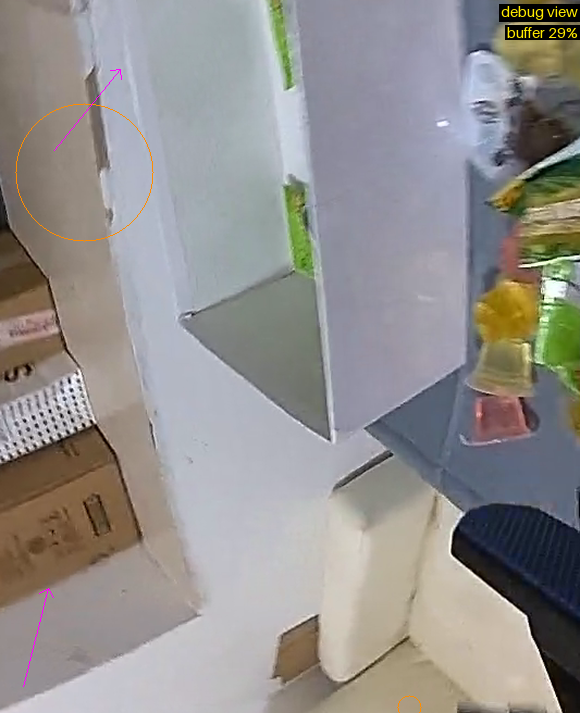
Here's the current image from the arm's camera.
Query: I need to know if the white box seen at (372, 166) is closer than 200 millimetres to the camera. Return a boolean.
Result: False
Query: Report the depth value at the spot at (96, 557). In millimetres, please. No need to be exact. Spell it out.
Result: One thousand ninety-two millimetres
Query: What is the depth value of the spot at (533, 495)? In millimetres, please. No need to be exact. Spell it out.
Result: Four hundred fifty-four millimetres
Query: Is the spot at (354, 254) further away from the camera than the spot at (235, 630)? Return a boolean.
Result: False
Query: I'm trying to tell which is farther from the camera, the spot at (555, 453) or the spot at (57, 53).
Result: The spot at (57, 53)
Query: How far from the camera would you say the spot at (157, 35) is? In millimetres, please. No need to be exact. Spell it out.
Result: Four hundred twenty-eight millimetres
